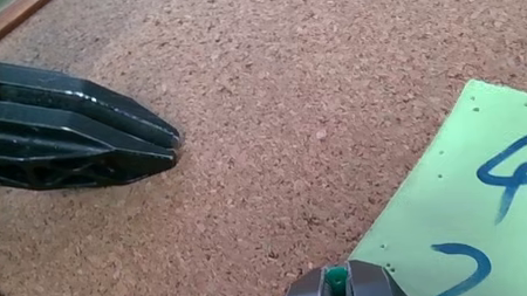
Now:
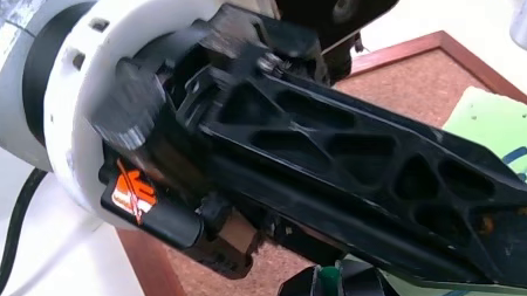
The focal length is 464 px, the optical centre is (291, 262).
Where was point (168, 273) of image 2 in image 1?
out of view
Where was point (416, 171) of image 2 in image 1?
moved
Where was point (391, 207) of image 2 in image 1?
moved
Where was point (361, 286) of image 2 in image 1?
on the gripper
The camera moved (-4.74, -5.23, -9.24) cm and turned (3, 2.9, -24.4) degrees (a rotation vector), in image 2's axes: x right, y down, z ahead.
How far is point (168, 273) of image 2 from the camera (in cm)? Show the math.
In image 1: out of view, so can't triangulate
Estimated depth ≈ 24.1 cm
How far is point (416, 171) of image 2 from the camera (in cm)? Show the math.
In image 1: it moved, so can't triangulate
Estimated depth ≈ 9.1 cm
